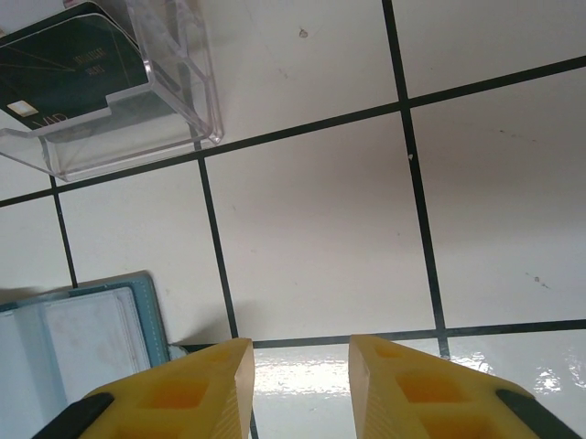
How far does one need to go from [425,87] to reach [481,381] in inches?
4.79

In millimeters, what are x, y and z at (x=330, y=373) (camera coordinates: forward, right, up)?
(174, 18, -72)

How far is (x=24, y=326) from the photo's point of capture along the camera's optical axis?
213mm

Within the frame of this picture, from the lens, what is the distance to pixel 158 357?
19.6cm

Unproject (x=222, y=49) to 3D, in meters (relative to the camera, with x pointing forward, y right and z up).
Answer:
(0.173, -0.034, 0.084)

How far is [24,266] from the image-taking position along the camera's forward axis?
22.5 centimetres

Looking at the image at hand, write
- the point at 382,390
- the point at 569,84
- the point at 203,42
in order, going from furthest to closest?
the point at 203,42
the point at 569,84
the point at 382,390

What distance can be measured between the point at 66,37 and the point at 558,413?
24.7 centimetres

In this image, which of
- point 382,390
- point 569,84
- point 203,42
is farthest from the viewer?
point 203,42

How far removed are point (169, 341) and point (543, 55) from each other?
0.715ft

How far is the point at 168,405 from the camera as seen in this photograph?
0.229 ft

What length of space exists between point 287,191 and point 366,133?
44mm

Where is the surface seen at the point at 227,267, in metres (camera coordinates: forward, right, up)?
(0.184, -0.033, -0.022)

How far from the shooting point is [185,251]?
0.190m

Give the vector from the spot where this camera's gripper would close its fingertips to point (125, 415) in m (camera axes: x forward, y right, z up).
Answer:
(-0.035, -0.029, 0.003)

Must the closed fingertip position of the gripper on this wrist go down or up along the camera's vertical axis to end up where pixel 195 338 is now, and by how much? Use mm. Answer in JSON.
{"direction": "down", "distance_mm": 28}

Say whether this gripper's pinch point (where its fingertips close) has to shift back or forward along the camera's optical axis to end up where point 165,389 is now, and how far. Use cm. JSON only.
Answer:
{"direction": "back", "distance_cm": 2.4}

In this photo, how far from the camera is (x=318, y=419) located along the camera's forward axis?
178mm

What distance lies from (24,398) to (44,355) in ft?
0.097

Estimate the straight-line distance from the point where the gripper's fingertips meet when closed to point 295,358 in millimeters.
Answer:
91

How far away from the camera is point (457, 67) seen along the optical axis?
0.145 m

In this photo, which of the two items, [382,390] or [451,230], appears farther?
[451,230]

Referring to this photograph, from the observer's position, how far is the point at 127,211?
19.8 centimetres

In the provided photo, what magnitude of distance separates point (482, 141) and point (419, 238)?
0.046 meters

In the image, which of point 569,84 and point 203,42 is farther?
point 203,42

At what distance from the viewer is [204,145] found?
18.0cm

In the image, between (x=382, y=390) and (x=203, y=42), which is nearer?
(x=382, y=390)
